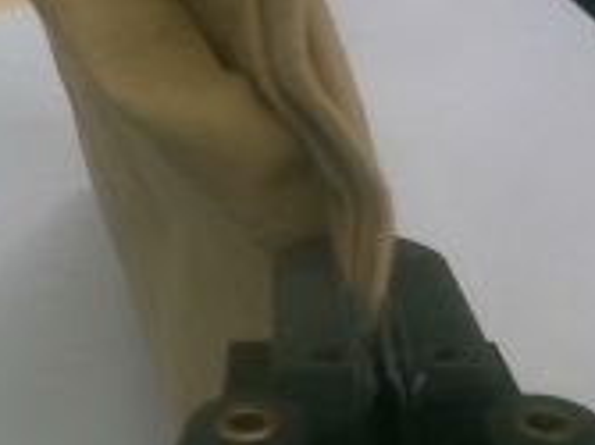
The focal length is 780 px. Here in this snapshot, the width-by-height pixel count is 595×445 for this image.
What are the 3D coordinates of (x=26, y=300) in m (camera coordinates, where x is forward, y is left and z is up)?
(0.249, 0.088, -0.026)

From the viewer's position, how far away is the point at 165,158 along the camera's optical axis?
102mm

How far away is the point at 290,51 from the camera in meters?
0.10

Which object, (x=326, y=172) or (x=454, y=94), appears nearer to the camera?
(x=326, y=172)

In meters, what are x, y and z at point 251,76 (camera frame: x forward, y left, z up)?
(0.098, 0.006, 0.018)

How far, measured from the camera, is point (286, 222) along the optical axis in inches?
4.09

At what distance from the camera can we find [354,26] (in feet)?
1.35

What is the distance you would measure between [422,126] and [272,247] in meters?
0.29

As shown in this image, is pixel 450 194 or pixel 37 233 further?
pixel 450 194

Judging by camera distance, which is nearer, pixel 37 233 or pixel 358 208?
pixel 358 208

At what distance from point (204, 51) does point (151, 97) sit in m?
0.01

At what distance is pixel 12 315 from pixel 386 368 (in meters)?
0.19

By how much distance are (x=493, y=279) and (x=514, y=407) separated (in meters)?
0.27

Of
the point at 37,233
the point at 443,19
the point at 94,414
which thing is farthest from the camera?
the point at 443,19

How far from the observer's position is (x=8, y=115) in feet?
0.96

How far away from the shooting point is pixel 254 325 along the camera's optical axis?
123 millimetres

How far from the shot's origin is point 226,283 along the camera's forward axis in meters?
0.12

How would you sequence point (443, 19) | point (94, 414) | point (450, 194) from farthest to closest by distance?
point (443, 19) → point (450, 194) → point (94, 414)

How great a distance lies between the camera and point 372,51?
40.6cm

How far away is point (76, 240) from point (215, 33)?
18.4 centimetres

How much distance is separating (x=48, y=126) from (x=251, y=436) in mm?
251

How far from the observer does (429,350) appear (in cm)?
8.4

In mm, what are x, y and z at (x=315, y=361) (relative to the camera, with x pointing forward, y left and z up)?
(81, -2, -15)
